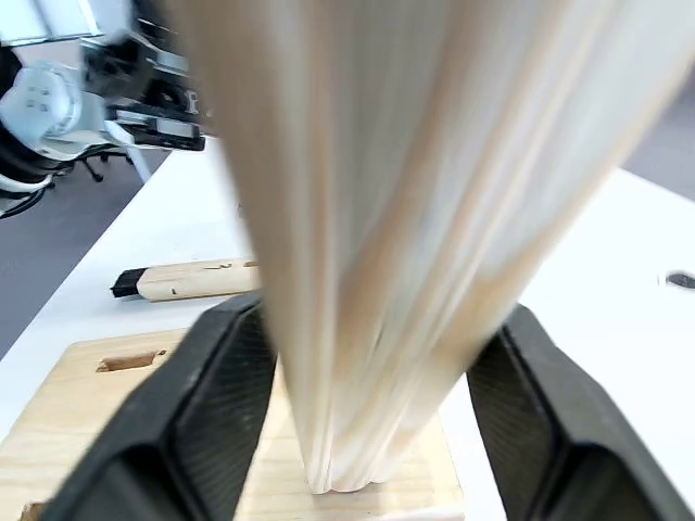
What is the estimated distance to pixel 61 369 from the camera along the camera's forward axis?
23.3 centimetres

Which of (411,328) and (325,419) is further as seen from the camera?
(325,419)

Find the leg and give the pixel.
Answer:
[380, 217]

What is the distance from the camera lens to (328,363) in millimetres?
67

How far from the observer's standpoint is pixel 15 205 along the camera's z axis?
12.09 inches

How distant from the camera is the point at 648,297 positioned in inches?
10.68

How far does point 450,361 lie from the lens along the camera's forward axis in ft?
0.228

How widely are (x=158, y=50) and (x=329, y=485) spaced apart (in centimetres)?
22.8

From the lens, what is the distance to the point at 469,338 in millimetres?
65

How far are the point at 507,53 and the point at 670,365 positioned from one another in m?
0.279

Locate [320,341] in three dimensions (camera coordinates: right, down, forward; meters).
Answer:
(-0.007, 0.012, 0.063)

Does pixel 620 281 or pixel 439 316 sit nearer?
pixel 439 316

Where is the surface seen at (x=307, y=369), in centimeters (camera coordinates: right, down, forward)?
(-1.1, 2.0, 6.9)

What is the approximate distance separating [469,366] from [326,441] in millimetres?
47

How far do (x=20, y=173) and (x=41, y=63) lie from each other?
0.318 ft

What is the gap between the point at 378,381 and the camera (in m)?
0.071

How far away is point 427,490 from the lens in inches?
5.98

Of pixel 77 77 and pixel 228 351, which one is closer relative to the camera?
pixel 228 351
